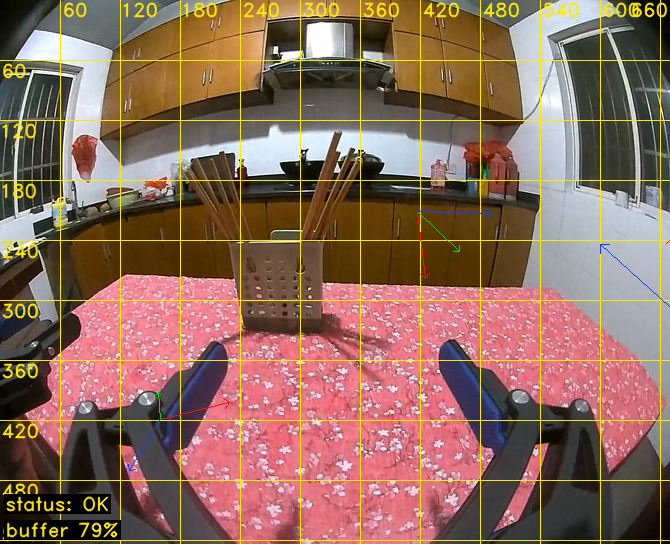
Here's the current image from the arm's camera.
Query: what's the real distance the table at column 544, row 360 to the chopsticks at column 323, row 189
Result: 0.41 metres.
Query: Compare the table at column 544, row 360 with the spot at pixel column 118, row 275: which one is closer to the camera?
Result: The table at column 544, row 360.
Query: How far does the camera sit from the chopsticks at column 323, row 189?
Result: 0.27 metres.
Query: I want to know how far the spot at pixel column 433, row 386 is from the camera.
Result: 0.27 metres.
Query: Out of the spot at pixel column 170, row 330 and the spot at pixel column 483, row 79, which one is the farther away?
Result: The spot at pixel column 483, row 79.
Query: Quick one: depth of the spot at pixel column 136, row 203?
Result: 1.59 metres.
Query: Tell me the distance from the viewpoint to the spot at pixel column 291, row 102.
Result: 1.71 metres.
